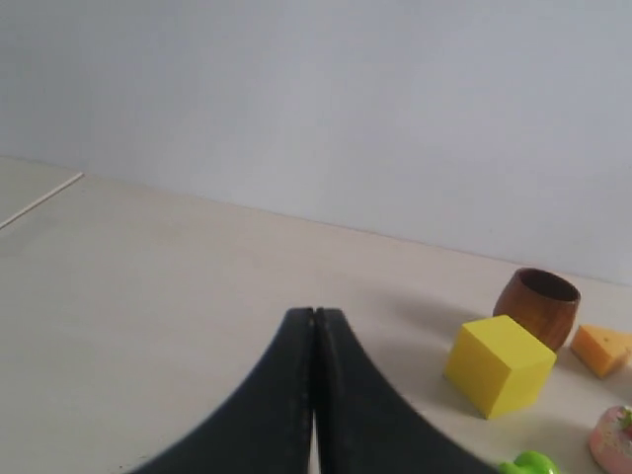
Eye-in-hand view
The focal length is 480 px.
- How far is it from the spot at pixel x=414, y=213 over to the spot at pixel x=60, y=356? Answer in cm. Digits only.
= 47.0
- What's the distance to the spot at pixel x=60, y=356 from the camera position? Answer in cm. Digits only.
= 39.9
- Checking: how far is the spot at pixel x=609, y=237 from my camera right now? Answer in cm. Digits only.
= 67.9
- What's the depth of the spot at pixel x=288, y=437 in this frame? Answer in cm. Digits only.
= 6.6
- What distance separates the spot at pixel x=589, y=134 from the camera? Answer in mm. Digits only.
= 620
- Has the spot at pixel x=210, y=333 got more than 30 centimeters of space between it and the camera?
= yes
